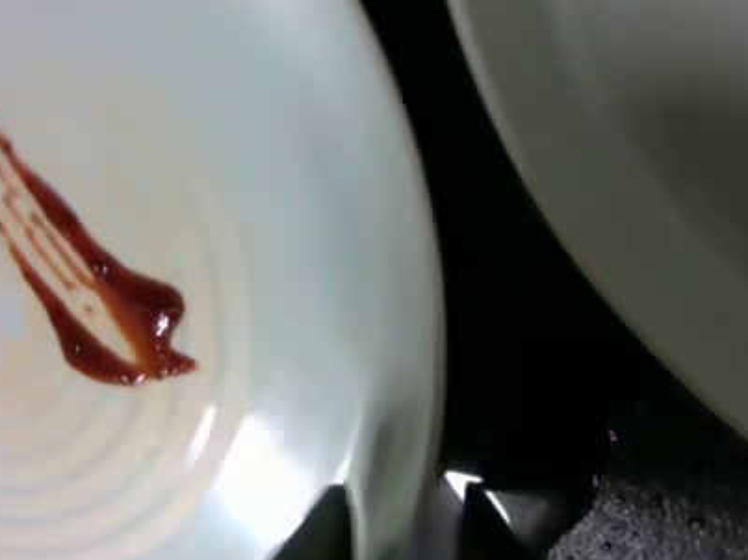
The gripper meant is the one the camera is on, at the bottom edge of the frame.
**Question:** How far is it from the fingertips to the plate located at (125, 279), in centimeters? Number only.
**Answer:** 6.4

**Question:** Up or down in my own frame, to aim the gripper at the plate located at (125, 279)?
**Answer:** up

